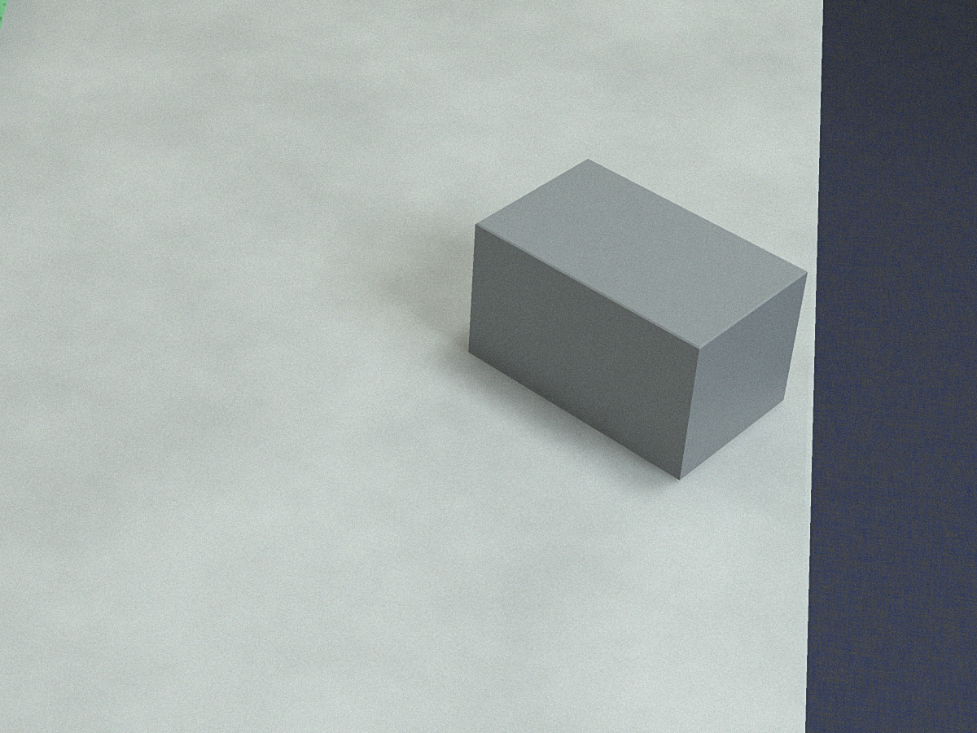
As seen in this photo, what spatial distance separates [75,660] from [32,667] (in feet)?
0.04

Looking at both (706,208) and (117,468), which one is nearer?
(117,468)

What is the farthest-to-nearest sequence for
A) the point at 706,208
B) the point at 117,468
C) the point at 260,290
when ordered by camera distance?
the point at 706,208, the point at 260,290, the point at 117,468

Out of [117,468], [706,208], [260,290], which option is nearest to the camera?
[117,468]

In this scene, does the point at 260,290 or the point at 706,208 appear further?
the point at 706,208

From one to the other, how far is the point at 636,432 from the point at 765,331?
1.89 inches

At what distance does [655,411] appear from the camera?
55.6 centimetres

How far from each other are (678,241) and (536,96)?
0.18 metres

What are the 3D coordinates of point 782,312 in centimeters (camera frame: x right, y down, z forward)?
(8.6, -1.6, 56.3)

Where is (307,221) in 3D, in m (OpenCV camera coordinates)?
(-0.062, -0.050, 0.658)

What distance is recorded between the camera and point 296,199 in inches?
26.29

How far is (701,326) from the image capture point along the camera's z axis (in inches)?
21.25

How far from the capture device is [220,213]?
2.162 feet

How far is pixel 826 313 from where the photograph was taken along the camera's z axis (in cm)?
196.9

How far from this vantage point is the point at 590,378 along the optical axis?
570 mm

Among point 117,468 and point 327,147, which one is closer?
point 117,468

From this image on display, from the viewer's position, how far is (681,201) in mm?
679

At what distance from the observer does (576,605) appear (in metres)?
0.52

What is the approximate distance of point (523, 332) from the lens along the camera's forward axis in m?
0.58

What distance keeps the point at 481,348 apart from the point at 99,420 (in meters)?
0.12

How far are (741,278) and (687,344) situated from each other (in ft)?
0.12

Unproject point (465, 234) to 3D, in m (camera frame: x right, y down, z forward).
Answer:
(-0.008, -0.045, 0.656)

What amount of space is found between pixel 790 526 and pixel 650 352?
0.211ft
